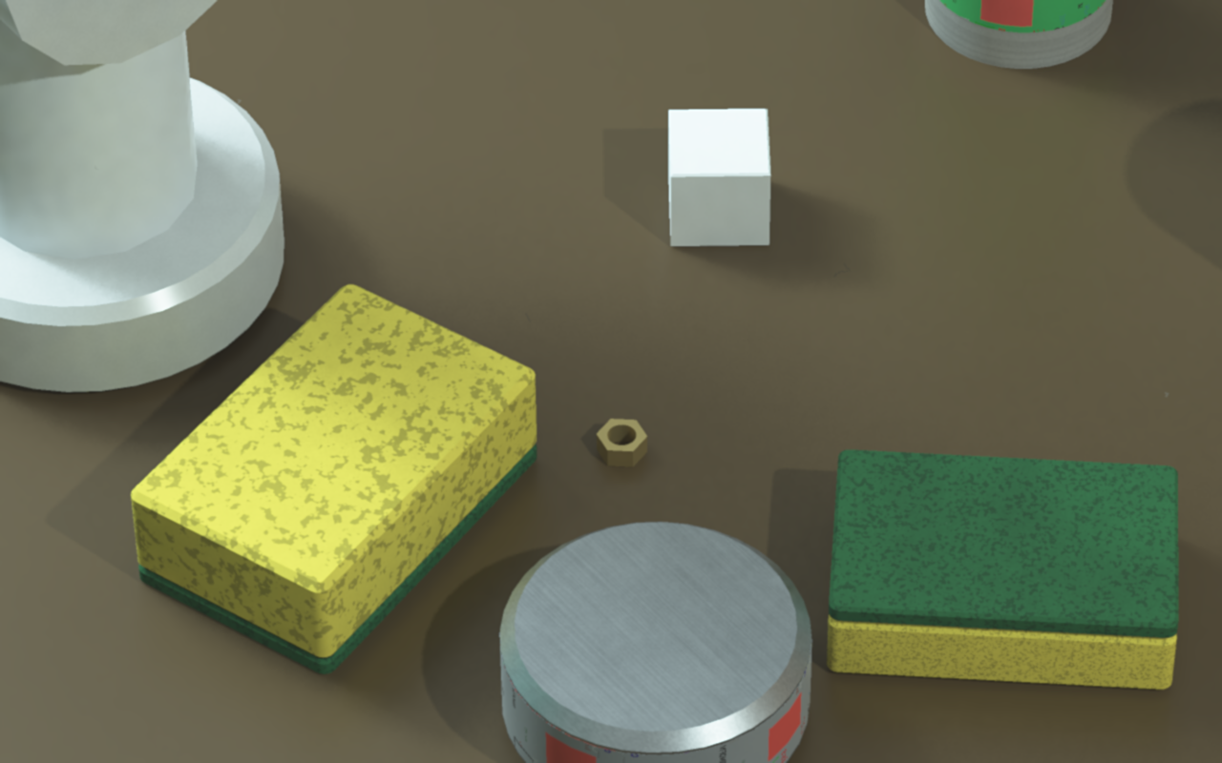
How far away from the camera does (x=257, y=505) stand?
1.391 m

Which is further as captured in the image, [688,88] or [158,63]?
[688,88]

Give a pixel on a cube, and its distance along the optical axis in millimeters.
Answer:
(719,177), 1497 millimeters

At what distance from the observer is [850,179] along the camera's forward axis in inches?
60.57

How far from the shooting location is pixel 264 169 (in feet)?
4.895

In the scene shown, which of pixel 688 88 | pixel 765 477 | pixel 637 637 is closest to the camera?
pixel 637 637

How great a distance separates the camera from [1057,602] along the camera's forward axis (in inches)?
54.13

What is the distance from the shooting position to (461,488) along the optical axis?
1.418 metres

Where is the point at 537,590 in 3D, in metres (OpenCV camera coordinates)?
(-0.020, 0.057, 1.370)

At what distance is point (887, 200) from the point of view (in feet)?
5.025

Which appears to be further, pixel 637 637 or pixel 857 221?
pixel 857 221

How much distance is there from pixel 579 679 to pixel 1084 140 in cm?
30.0

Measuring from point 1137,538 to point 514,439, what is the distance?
7.14 inches

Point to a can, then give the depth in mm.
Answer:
[655, 651], 1354 mm

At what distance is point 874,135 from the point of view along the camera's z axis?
1553 mm

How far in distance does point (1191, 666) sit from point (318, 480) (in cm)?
24.9

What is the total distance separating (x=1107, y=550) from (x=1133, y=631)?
28mm

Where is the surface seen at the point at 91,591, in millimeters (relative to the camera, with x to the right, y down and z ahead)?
(-147, 60, 1418)

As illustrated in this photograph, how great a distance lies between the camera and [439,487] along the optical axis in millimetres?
1405
